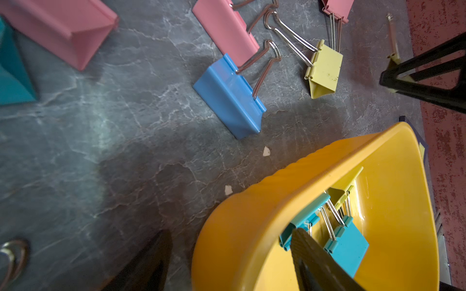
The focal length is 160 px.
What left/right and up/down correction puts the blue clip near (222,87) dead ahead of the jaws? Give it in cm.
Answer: Left 0.6 centimeters and up 7.2 centimeters
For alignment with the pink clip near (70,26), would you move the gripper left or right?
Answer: Left
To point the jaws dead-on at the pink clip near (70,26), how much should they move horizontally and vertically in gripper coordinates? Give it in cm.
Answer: Left 6.5 centimeters and up 9.8 centimeters
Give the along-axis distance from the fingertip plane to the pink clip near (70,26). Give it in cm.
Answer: 1.6 centimeters
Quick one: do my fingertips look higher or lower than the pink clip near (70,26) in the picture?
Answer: Lower
